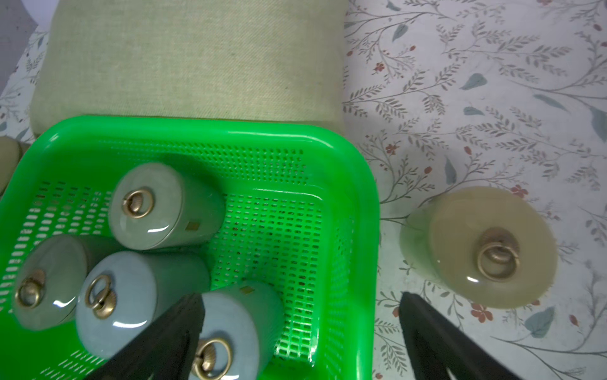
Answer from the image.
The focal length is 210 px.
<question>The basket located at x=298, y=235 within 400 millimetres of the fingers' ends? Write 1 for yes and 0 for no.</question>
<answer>1</answer>
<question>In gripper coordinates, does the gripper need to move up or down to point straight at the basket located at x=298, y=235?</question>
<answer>down</answer>
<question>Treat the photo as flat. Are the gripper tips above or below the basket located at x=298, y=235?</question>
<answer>below</answer>
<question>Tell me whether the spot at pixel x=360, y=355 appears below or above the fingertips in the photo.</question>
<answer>below</answer>
